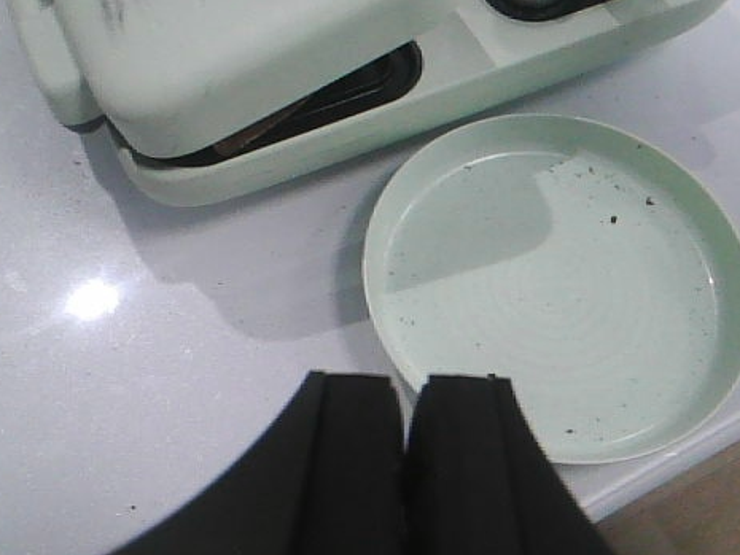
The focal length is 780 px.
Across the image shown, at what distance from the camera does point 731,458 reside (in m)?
1.115

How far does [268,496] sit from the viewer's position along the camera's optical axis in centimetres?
8.1

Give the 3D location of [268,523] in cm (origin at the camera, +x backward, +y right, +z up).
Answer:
(-7.7, -1.0, -2.4)

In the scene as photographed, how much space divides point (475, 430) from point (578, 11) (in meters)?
0.341

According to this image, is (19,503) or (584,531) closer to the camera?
(584,531)

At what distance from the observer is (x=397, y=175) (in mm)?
385

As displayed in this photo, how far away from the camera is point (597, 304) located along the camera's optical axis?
14.64 inches

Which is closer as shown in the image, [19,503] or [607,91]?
[19,503]

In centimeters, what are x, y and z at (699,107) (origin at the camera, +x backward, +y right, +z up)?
(-43.7, 18.8, 9.7)

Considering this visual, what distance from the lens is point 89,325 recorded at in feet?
1.217

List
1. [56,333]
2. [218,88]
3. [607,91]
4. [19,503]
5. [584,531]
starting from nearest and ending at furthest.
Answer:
[584,531], [218,88], [19,503], [56,333], [607,91]

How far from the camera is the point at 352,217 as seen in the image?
1.312ft

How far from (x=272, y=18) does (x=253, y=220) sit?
11.9 cm

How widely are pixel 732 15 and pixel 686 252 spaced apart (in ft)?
0.606

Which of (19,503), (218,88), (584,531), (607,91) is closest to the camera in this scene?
(584,531)

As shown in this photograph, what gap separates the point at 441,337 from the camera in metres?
0.362

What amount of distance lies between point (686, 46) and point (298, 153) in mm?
259

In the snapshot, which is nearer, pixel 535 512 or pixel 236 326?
pixel 535 512

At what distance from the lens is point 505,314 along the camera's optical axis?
1.209 feet

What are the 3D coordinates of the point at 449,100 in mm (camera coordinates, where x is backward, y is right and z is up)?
(-376, 39, 86)

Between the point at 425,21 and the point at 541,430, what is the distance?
0.599 ft

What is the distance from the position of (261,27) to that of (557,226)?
0.178 metres

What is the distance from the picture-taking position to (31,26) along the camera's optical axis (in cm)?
34.2
